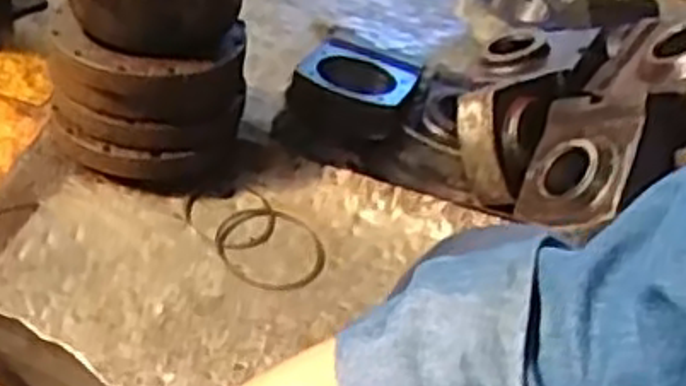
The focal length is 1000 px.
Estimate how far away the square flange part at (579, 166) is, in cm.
126.5
